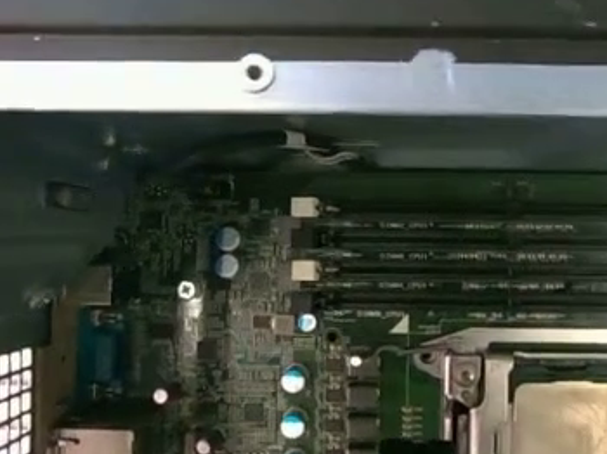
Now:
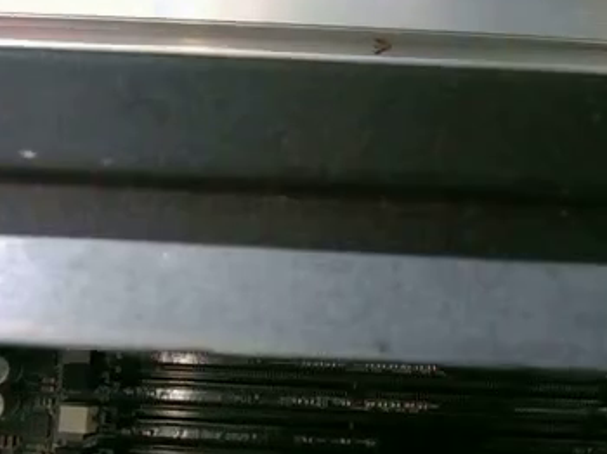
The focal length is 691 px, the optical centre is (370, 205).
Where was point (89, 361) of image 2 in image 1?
[310, 227]
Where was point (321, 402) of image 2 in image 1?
[482, 256]
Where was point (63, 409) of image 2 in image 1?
[293, 264]
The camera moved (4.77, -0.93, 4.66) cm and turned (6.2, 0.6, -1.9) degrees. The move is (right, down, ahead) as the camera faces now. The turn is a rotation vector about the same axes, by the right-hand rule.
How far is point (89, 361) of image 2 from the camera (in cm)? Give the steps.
In image 1: (310, 227)
Lens distortion: small
Without the rotation = (310, 227) rotated by (-6.2, -0.6, 1.9) degrees = (300, 300)
Disparity in x = 300 - 89 = 211 px
Pixels from centre = 300 - 370 = -70 px
Depth = (focal length · move right - pixels from centre · move ahead) / disparity = (691 · 4.77 - (-70) · 4.66) / 211 = (3296.07 - (-326.2)) / 211 = 3622.27 / 211 = 17.2 cm
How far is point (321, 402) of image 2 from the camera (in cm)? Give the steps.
In image 1: (482, 256)
Lens distortion: small
Without the rotation = (482, 256) rotated by (-6.2, -0.6, 1.9) degrees = (473, 336)
Disparity in x = 473 - 321 = 152 px
Pixels from centre = 473 - 370 = 103 px
Depth = (focal length · move right - pixels from centre · move ahead) / disparity = (691 · 4.77 - 103 · 4.66) / 152 = (3296.07 - 479.98) / 152 = 2816.09 / 152 = 18.5 cm
